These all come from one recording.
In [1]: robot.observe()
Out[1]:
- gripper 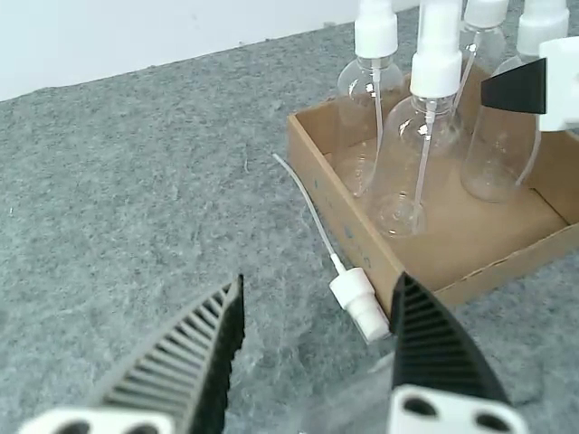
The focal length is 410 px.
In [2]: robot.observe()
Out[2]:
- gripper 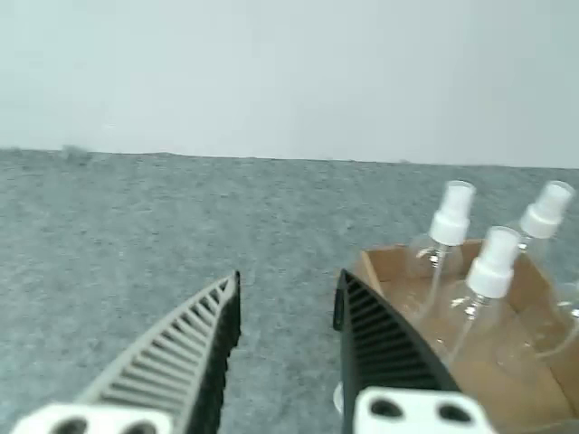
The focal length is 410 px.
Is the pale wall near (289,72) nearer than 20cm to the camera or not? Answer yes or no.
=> no
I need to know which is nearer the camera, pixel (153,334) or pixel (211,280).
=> pixel (153,334)
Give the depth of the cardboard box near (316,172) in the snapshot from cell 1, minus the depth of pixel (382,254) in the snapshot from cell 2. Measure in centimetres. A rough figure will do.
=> -10cm
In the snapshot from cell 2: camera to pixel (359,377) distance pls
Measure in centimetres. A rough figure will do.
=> 9cm
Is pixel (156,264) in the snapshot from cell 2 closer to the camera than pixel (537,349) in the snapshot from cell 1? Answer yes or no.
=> no
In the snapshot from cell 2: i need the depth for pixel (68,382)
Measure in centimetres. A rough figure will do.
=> 27cm
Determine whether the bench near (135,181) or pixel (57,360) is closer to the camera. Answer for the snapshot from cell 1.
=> pixel (57,360)
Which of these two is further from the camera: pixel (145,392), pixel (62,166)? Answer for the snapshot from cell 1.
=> pixel (62,166)
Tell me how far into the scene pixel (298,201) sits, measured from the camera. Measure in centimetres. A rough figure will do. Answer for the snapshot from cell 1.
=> 26cm
